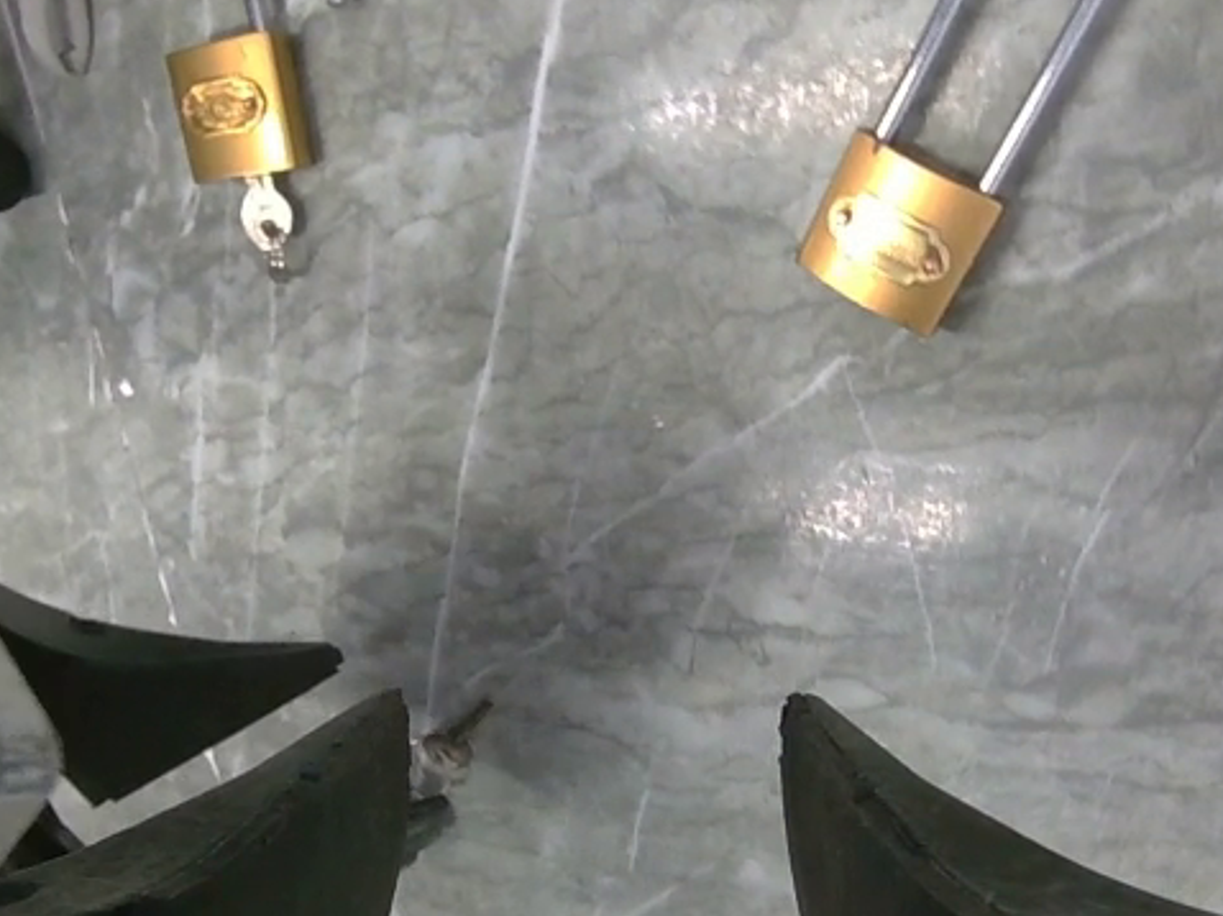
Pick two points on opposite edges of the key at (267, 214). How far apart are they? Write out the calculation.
Real size ≈ 2.3 cm
Edge pixels: (267, 177), (267, 267)
Size in pixels = 267 − 177 = 90 px
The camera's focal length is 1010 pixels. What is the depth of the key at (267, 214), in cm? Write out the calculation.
Depth = focal length × real size / size in pixels = 1010 × 2.3 / 90 = 25.8 cm
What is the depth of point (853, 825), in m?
0.099
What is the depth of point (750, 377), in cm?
21.5
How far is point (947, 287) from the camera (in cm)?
17.8
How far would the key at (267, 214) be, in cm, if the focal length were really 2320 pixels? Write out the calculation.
Depth = focal length × real size / size in pixels = 2320 × 2.3 / 90 = 59.3 cm
